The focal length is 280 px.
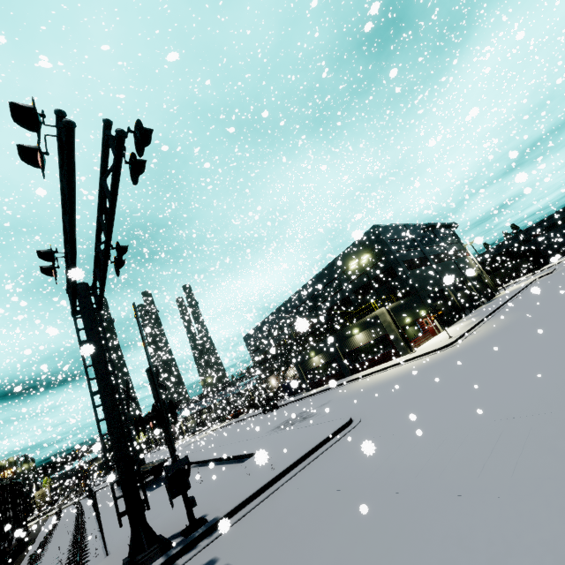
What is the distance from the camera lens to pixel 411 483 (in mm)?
6133

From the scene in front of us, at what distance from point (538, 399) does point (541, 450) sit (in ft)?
8.34

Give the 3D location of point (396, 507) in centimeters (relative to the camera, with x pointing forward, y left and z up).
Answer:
(558, -226, -444)

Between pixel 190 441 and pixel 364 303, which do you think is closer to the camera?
pixel 364 303

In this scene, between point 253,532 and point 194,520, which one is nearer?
point 253,532

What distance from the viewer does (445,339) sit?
950 inches

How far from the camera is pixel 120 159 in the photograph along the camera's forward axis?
561 cm

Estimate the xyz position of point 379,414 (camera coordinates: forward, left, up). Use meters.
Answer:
(12.52, -4.28, -5.85)

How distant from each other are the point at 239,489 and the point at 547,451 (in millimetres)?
9567

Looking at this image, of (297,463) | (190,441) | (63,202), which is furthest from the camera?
(190,441)

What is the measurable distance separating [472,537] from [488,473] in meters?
1.62

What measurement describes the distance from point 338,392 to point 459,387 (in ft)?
52.4

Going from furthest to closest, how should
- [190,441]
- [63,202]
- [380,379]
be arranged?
[190,441] → [380,379] → [63,202]

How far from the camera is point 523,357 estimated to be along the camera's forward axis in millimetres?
10711

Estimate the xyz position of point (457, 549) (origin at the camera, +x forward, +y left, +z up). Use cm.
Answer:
(401, -249, -379)

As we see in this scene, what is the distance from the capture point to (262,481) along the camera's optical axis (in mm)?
10023

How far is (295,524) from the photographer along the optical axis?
6742 millimetres

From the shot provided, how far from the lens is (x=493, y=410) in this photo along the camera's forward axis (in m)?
7.68

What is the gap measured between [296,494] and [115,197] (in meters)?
9.44

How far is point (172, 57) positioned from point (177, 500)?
1975 centimetres

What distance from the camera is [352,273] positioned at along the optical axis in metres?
39.9

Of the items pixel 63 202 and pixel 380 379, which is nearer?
pixel 63 202

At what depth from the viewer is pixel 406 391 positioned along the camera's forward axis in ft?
46.5
